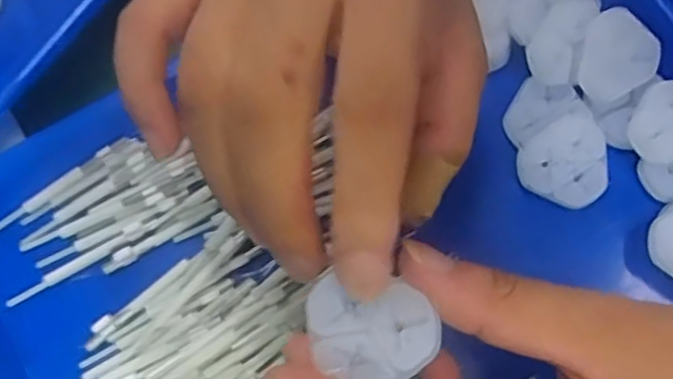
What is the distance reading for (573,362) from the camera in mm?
186

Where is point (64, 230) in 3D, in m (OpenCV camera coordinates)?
(-0.117, 0.018, 0.310)

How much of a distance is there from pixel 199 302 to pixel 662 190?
200 millimetres

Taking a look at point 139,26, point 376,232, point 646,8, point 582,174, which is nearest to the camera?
point 376,232

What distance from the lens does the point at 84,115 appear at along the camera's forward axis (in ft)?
1.00

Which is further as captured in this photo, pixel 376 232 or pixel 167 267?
pixel 167 267

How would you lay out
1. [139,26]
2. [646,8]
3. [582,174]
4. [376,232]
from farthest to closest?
[646,8] → [582,174] → [139,26] → [376,232]

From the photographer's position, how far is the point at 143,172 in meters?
0.31

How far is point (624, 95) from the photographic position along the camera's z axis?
0.977 feet

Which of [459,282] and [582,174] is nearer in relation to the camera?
[459,282]

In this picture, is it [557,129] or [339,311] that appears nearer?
[339,311]

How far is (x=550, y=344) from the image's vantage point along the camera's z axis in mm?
187

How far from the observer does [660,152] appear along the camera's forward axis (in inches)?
11.28

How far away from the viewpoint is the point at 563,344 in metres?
0.19

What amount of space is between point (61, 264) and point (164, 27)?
139mm

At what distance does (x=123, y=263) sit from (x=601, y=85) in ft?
0.71

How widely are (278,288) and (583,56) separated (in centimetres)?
16.1

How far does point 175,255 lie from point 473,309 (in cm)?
15.7

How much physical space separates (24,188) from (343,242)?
185 mm

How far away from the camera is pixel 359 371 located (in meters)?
0.19

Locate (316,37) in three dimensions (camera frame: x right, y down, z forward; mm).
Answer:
(-5, -41, 193)

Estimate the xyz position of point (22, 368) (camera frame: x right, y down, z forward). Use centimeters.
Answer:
(-13.0, 7.4, 29.7)

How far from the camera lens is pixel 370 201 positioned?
0.600ft
